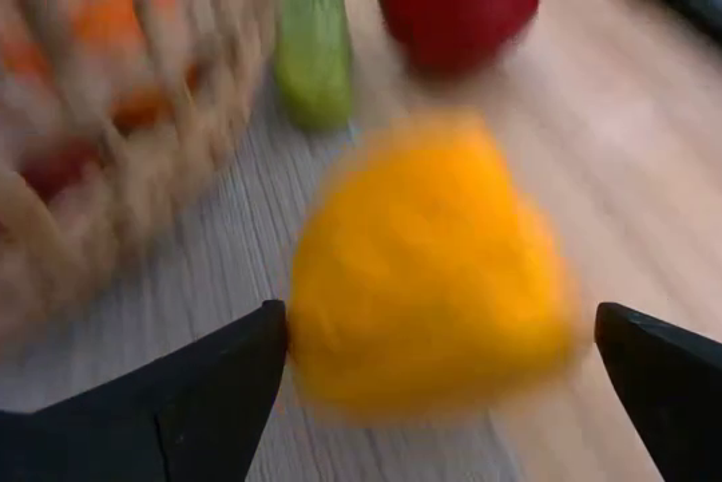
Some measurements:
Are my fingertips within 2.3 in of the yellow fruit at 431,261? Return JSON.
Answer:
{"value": true}
